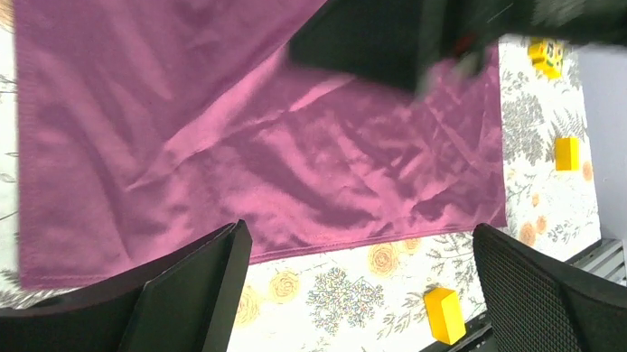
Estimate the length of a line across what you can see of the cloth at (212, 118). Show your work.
Actual size: about 47.4 cm
Edge pixels: (19, 123), (500, 111)
Apparent size = sqrt((500 - 19)^2 + (123 - 111)^2) = 481 px
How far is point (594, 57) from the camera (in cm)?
69.6
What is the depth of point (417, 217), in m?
0.41
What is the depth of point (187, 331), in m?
0.10
